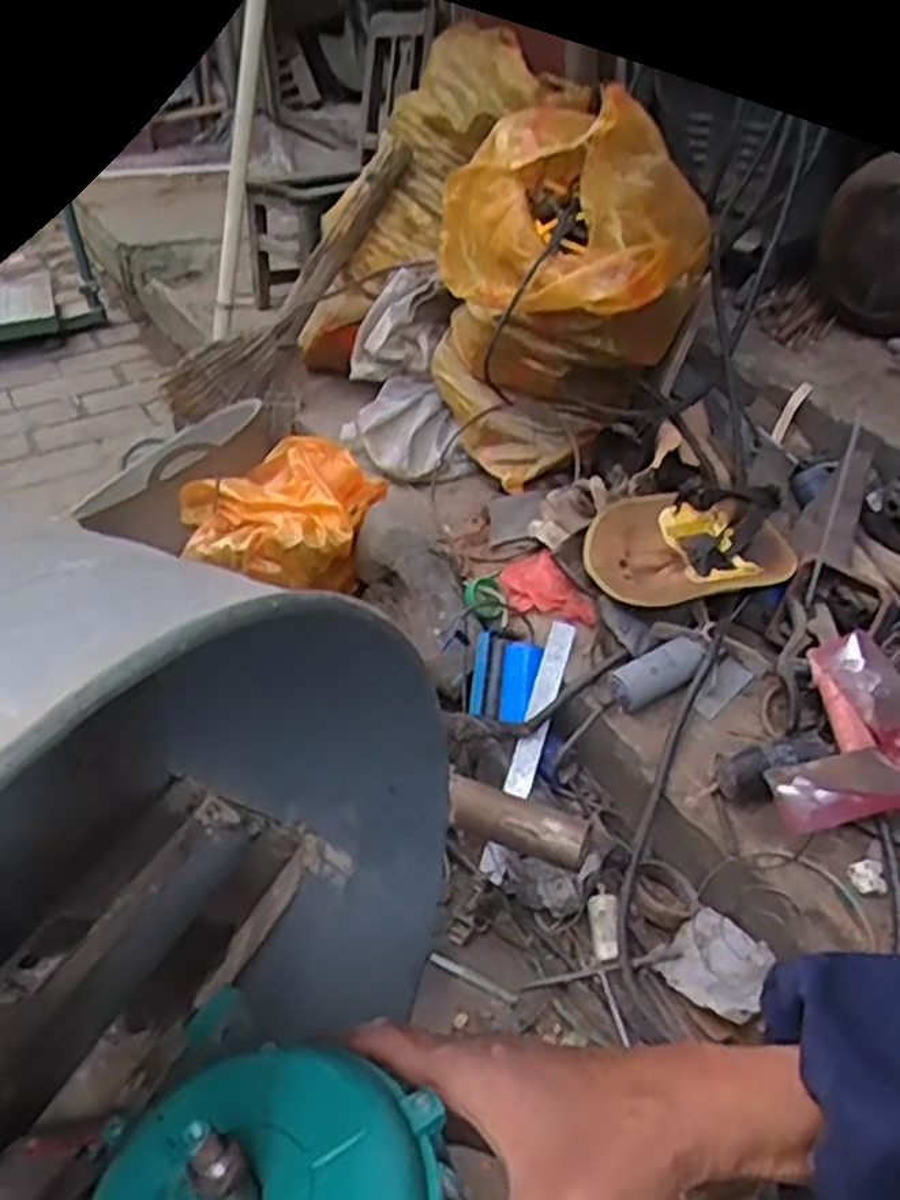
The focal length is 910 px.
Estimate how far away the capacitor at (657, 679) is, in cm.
104.8
